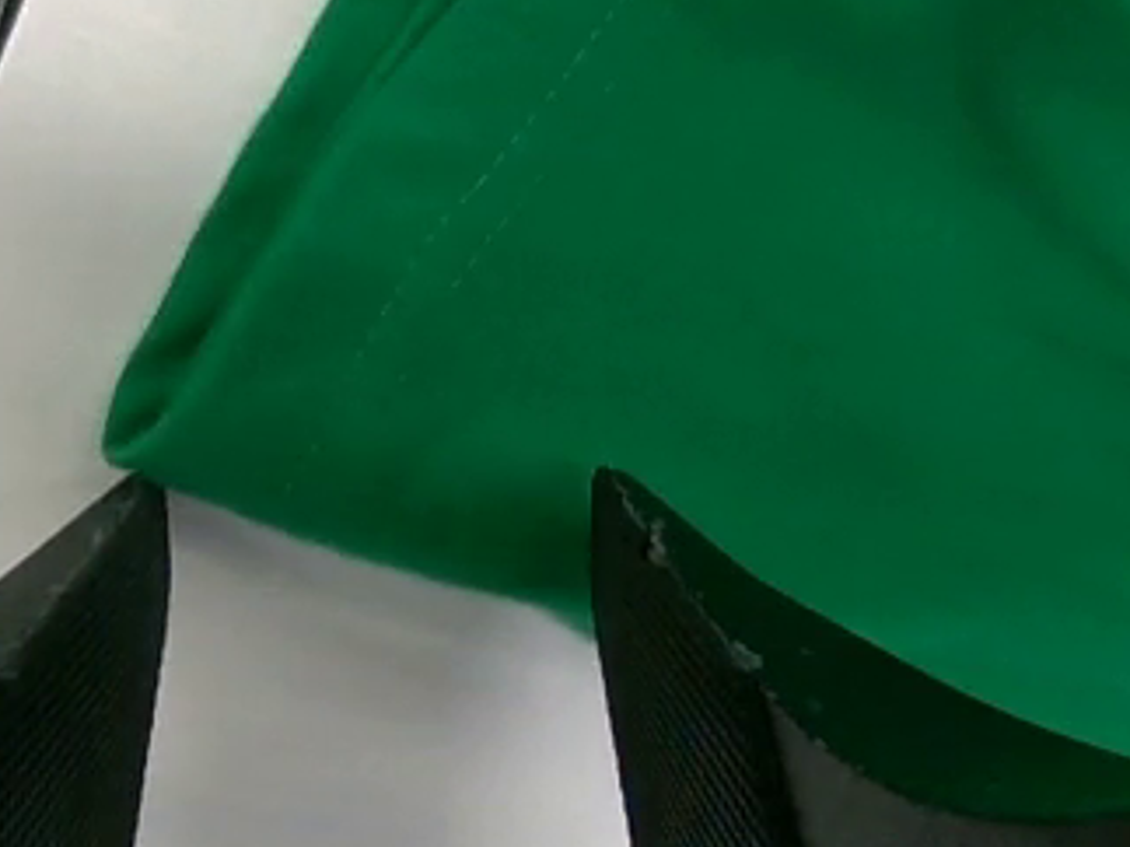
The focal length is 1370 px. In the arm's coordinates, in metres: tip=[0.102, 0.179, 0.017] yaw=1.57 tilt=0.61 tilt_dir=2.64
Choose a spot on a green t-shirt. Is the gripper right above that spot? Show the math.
Green t-shirt: at (897, 92)
Spot straight below the gripper: (351, 495)
Gap right in the image ~ 0.068 m
Gap up in the image ~ 0.042 m
Image right, in the arm's axes = (cos(yaw), sin(yaw)) = (cos(1.57), sin(1.57)) = (0.001, 1.000)
Image up, in the arm's axes = (-sin(yaw), cos(yaw)) = (-1.000, 0.001)
Move = gap right * image right + gap up * image up = 0.068 * (0.001, 1.000) + 0.042 * (-1.000, 0.001) = (-0.042, 0.068) m
Goal = tip + move = (0.102, 0.179) + (-0.042, 0.068) = (0.060, 0.247) m
Distance to move = sqrt((-0.042)**2 + 0.068**2) = 0.080 m
Lined up (within 0.02 m)? 0.080 >= 0.02, so no
